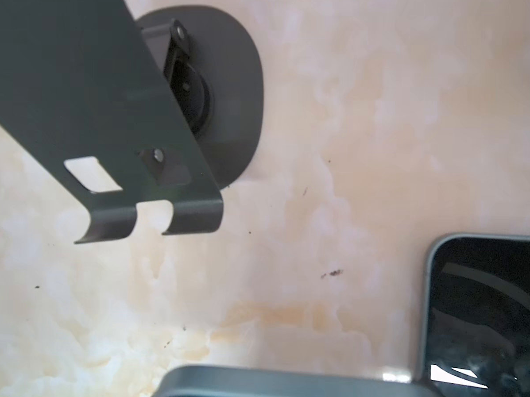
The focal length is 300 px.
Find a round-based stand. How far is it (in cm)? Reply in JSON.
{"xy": [224, 84], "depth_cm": 13.6}
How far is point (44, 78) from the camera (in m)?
0.078
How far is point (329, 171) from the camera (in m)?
0.131
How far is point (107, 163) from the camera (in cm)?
10.1
